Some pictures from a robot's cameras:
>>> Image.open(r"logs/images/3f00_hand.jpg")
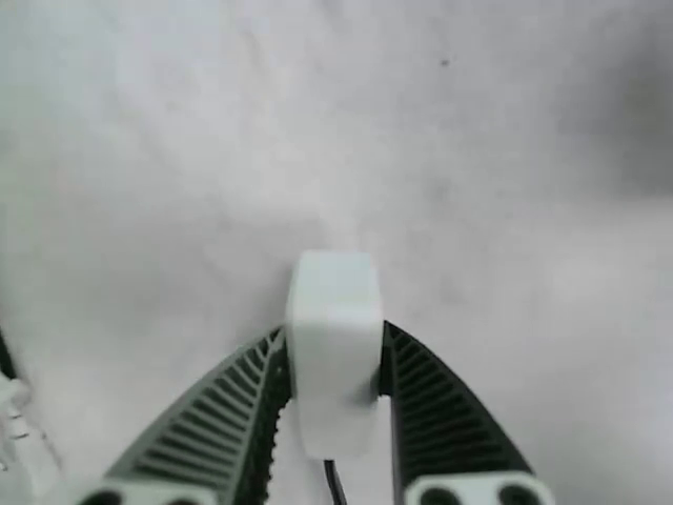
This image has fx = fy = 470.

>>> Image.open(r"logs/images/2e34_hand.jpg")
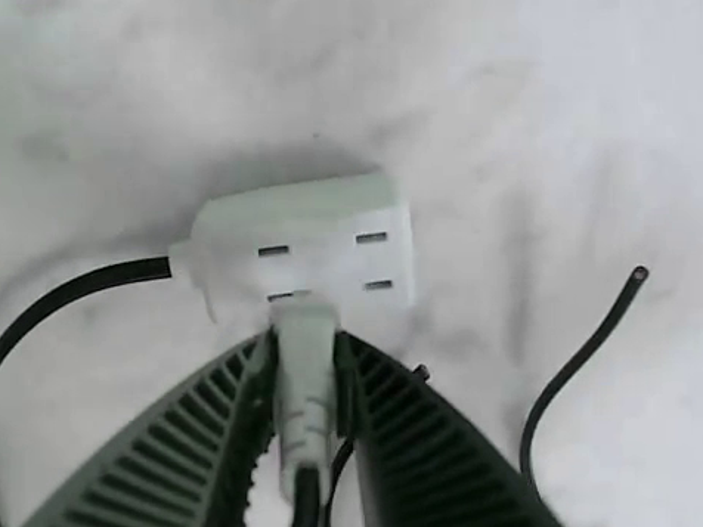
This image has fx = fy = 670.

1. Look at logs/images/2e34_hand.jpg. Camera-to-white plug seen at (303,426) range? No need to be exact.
Roughly 115 mm.
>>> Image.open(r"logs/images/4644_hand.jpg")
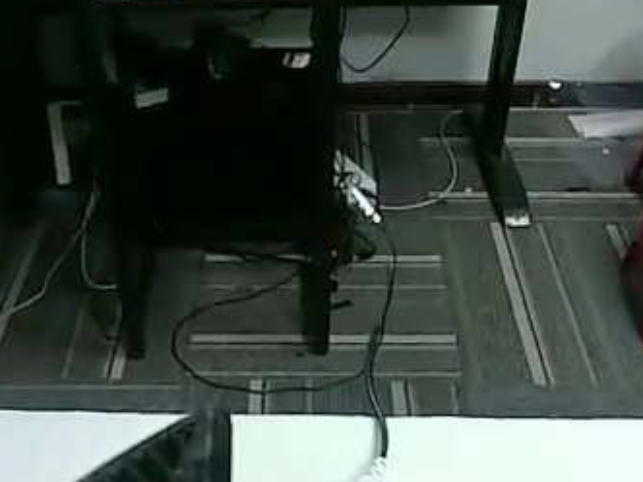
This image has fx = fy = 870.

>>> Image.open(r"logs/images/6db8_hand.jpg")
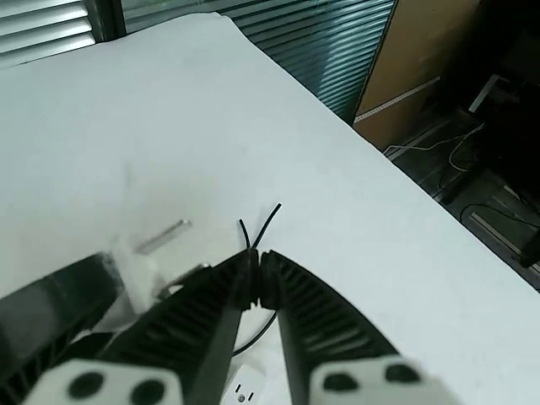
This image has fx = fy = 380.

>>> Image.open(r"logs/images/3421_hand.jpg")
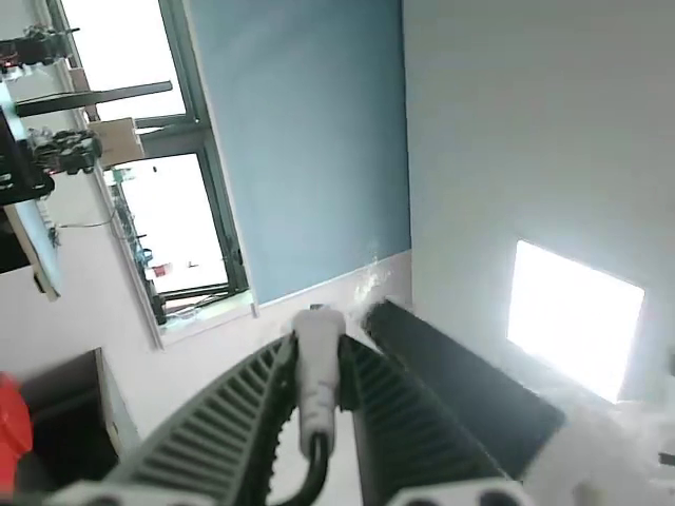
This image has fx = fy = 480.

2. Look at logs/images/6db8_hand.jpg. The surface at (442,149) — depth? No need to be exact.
That's 1571 mm.
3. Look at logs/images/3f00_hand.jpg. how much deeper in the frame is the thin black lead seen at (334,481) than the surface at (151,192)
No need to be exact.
That's about 37 mm.
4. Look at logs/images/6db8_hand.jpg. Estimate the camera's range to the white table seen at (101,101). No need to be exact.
487 mm, roughly.
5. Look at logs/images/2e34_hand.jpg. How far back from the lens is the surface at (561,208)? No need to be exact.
I'd estimate 190 mm.
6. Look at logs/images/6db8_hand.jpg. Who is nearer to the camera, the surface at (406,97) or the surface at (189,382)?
Looks like the surface at (189,382).
